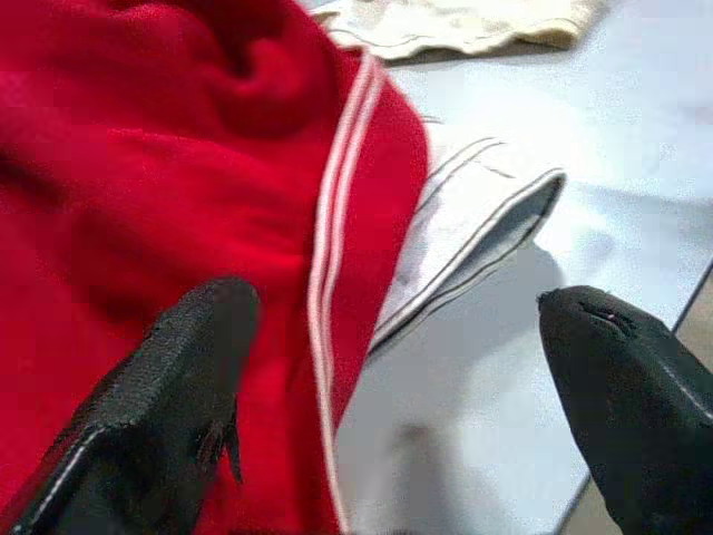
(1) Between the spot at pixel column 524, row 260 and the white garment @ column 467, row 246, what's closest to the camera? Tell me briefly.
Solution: It's the white garment @ column 467, row 246.
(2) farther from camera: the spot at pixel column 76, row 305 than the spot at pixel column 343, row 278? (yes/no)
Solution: no
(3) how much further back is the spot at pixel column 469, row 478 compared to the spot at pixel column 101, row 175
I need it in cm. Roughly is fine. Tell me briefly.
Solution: The spot at pixel column 469, row 478 is 2cm farther back.
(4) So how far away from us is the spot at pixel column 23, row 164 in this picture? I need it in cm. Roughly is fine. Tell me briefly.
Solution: The spot at pixel column 23, row 164 sits about 12cm away.
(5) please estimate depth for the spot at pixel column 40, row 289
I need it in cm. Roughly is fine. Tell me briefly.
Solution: The camera is 11cm from the spot at pixel column 40, row 289.
